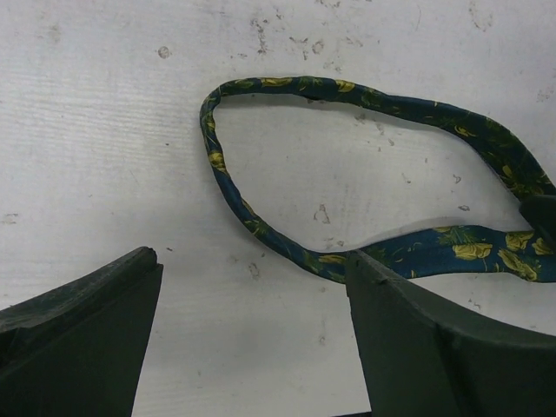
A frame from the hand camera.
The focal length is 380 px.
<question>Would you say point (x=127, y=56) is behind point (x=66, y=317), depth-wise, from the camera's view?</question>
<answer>yes</answer>
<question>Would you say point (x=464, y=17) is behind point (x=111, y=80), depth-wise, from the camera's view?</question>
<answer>yes</answer>
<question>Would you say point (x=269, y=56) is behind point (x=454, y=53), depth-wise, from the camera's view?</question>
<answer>no</answer>
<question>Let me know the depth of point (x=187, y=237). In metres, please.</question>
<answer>0.230</answer>
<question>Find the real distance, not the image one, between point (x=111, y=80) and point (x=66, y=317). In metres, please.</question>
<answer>0.171</answer>
